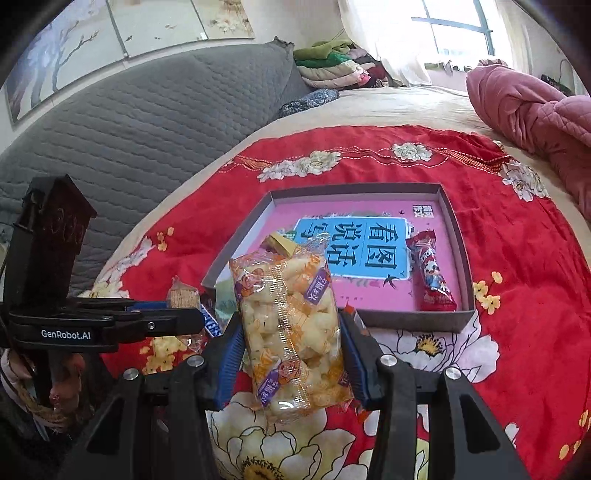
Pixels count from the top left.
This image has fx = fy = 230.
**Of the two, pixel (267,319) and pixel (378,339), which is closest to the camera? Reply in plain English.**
Should be pixel (267,319).

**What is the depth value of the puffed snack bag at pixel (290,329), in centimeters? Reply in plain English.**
It's 9.7 cm away.

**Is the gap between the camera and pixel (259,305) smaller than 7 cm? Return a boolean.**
false

